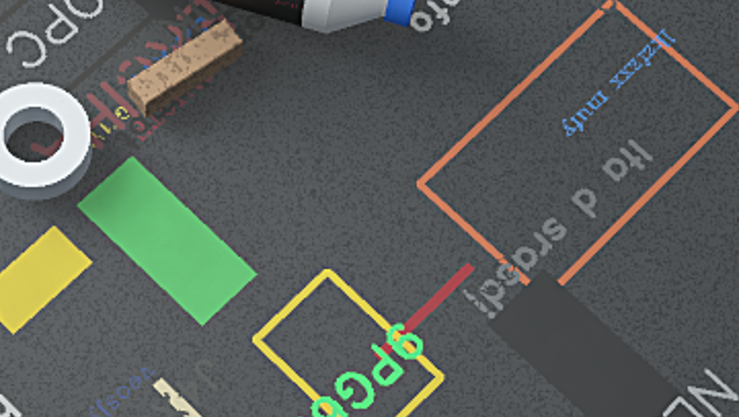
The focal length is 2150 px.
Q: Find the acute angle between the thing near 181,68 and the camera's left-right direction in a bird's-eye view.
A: 37°
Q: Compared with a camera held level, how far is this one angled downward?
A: 68°
